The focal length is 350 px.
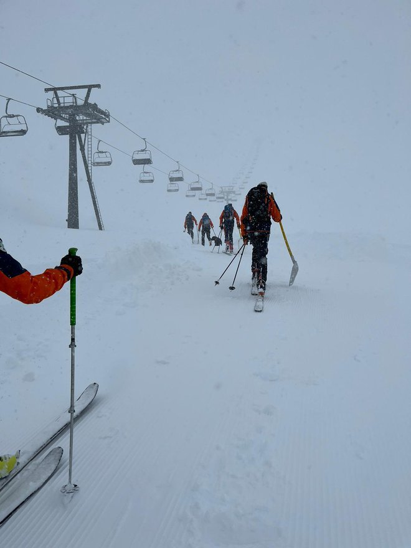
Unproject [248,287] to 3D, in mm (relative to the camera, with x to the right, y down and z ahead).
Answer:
(1028, 323, 8375)

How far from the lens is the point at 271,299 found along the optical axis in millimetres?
7469

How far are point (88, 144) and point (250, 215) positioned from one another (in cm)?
1495

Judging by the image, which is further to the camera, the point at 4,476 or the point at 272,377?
the point at 272,377

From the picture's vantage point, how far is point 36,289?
8.00 ft

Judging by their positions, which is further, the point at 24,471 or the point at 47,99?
the point at 47,99

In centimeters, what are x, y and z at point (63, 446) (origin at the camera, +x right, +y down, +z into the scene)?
(-128, 156, 313)

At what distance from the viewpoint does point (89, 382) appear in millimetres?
4383

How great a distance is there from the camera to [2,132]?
13188mm

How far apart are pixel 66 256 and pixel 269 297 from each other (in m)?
5.48

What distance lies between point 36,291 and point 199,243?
1789 centimetres

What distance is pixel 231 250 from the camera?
15031 millimetres

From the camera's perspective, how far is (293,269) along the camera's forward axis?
844 centimetres

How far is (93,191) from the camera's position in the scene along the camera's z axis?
66.6ft

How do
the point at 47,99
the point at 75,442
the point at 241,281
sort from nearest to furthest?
the point at 75,442 → the point at 241,281 → the point at 47,99

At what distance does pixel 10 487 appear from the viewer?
8.66 ft

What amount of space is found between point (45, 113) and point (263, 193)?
14972 mm

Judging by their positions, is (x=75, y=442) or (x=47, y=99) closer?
(x=75, y=442)

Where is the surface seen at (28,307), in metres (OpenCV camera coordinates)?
(-3.08, 0.58, 6.04)

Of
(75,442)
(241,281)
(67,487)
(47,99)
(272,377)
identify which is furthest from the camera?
(47,99)

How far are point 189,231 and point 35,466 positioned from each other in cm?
1852

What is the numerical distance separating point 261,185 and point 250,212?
1.94 ft

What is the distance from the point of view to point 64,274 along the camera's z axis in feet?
8.73
